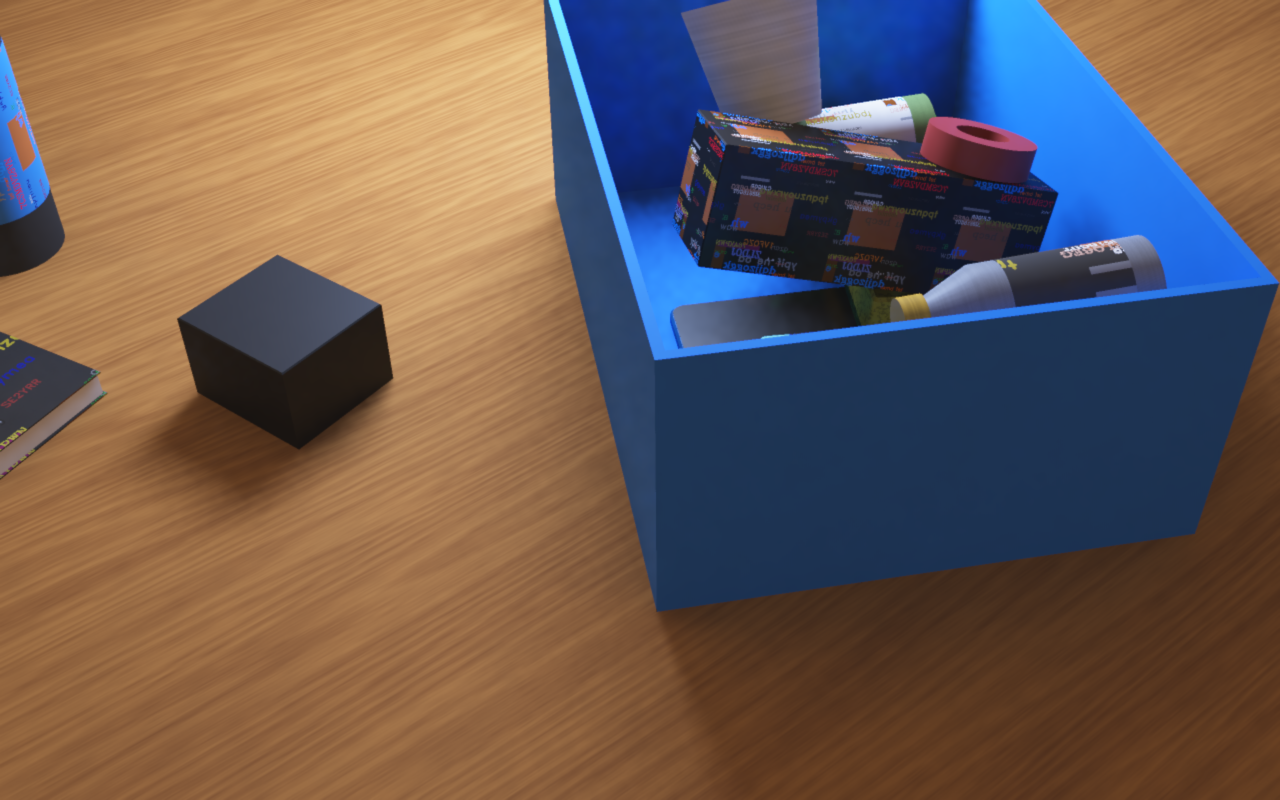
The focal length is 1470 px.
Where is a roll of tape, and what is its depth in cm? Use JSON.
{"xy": [978, 150], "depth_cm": 83.0}
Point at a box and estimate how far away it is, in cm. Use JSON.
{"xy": [844, 207], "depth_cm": 82.6}
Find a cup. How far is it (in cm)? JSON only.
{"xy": [760, 57], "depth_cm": 85.5}
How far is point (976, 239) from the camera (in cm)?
85.2
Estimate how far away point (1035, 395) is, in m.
0.712
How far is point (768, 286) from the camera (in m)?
0.975
